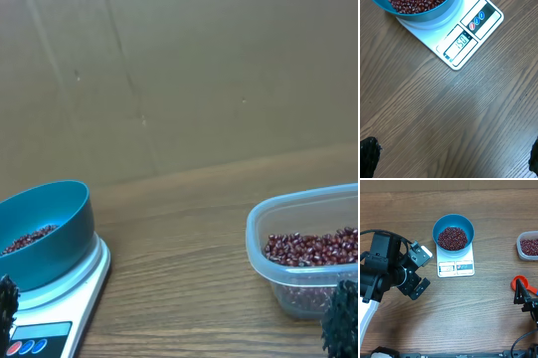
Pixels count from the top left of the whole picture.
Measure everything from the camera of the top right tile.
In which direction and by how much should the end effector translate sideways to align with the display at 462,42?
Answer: Right by 0.9cm.
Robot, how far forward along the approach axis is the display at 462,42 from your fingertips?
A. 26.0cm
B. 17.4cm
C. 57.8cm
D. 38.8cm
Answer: A
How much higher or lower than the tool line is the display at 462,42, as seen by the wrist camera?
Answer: Up by 1.6cm.
